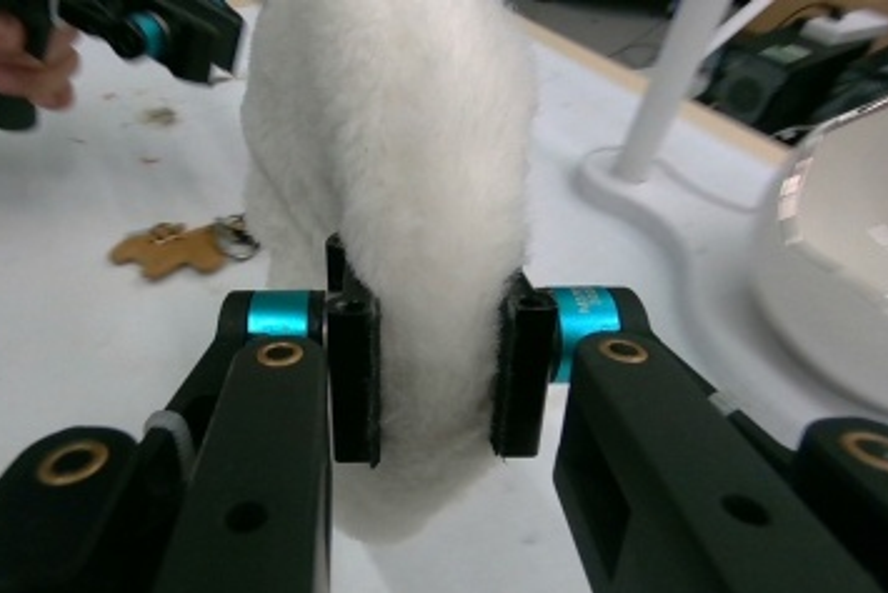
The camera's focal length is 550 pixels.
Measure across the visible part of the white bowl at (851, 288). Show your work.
Physical span ~ 10.5 cm
Edges: (830, 123), (830, 381)
Span in pixels = 381 - 123 = 258 px
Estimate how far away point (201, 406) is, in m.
0.08
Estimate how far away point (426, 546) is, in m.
0.18
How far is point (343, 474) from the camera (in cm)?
10.4
